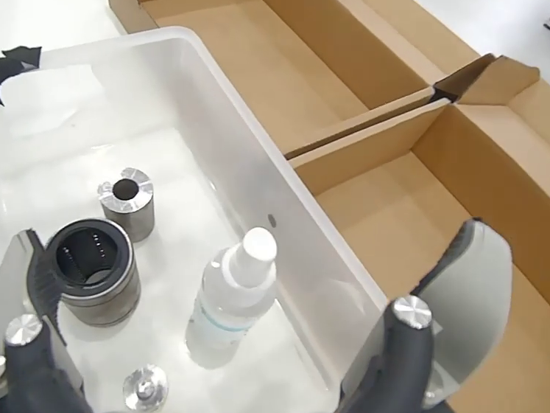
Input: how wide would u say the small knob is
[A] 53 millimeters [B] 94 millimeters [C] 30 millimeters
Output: [C]
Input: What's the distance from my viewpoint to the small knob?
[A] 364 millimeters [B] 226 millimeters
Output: [B]
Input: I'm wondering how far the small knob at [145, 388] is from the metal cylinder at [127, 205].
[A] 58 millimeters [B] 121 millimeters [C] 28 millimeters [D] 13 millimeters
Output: [B]
